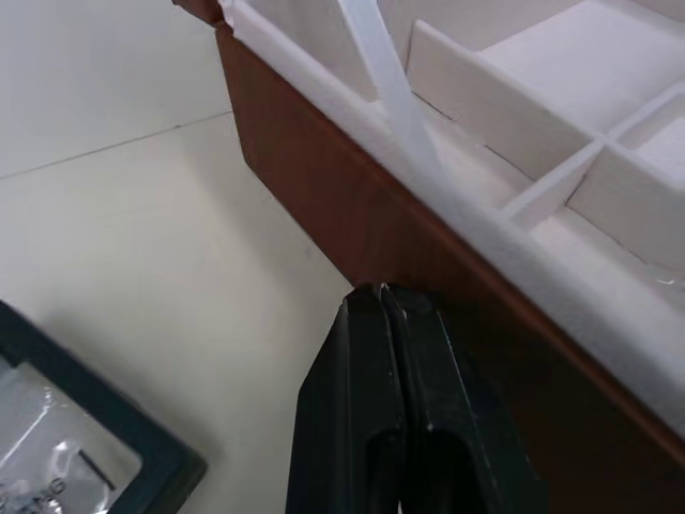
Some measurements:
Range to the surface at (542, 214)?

132 mm

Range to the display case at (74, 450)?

98 mm

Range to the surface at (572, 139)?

132 mm

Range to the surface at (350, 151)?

89 mm

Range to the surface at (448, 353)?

70 mm

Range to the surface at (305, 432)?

58 mm

